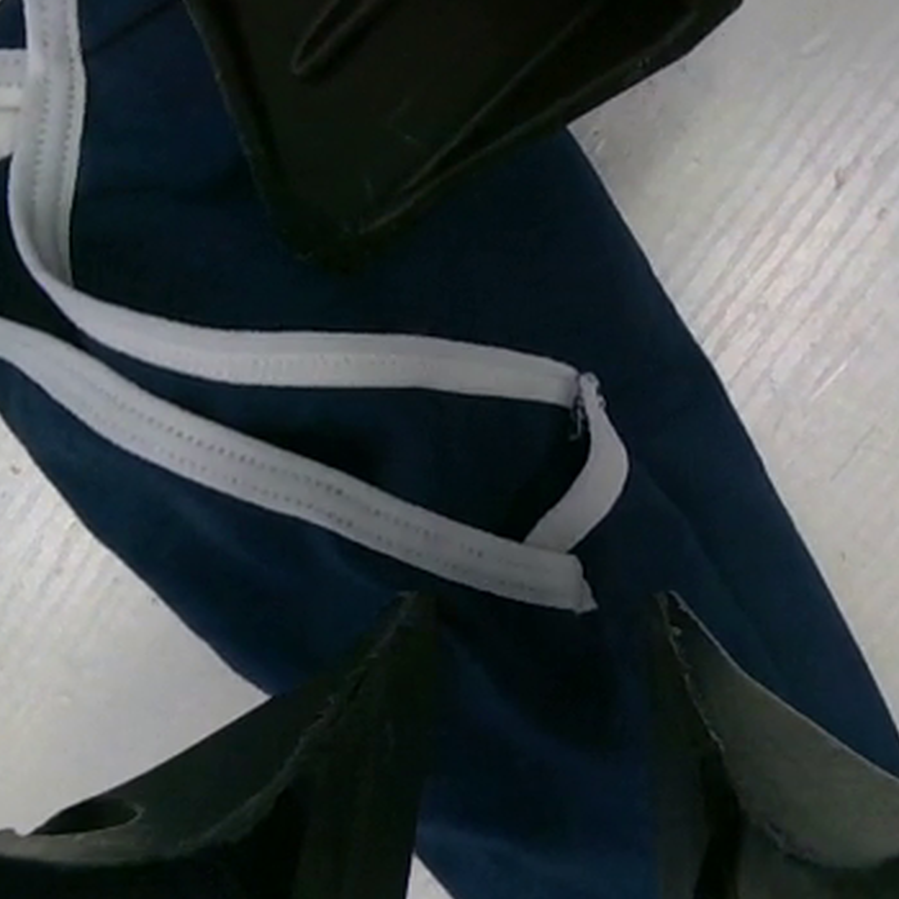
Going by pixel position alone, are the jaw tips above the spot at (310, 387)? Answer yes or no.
no
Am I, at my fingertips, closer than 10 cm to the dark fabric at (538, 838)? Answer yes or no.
yes
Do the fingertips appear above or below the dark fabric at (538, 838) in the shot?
above
